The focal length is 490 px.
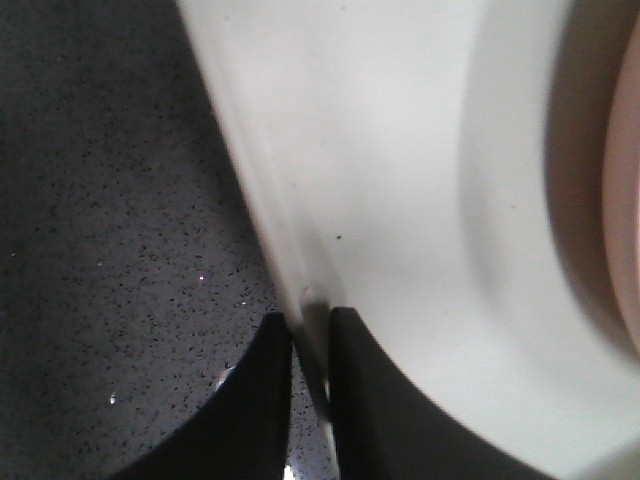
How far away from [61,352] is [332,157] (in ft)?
0.681

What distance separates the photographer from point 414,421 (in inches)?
2.82

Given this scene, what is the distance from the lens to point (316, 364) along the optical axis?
0.381ft

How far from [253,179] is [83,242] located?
167 millimetres

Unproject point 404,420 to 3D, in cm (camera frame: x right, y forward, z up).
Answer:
(1.4, 7.2, -2.9)

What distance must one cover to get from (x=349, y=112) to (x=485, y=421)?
99 mm

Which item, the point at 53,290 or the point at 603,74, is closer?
the point at 603,74

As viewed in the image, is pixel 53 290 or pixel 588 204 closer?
pixel 588 204

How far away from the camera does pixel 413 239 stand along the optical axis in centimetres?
12.6

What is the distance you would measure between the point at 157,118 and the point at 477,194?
0.635 ft

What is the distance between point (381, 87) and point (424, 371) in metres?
0.077

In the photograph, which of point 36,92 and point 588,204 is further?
point 36,92

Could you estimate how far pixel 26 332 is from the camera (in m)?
0.253

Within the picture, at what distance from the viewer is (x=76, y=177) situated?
26.2cm

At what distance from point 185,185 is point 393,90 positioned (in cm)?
17.7

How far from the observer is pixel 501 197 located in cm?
13.0

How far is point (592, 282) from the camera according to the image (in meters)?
0.143

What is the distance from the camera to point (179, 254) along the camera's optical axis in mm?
268

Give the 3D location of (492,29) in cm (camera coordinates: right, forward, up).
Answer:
(4.3, 11.7, 4.5)

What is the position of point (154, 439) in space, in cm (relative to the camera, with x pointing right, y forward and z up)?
(-7.9, 25.7, -11.3)

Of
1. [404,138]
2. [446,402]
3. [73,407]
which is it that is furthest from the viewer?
[73,407]

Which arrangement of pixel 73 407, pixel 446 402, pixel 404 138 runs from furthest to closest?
pixel 73 407
pixel 446 402
pixel 404 138

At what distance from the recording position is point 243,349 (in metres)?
0.271

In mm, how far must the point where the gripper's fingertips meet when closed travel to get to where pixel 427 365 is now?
37

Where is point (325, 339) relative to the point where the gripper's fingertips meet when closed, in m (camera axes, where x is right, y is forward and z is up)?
(0.004, 0.002, 0.000)

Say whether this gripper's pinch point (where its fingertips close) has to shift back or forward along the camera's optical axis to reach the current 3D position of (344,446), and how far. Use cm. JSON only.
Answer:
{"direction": "back", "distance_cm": 2.0}

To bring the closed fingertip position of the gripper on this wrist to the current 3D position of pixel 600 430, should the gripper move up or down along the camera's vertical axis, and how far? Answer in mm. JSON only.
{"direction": "down", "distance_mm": 37}
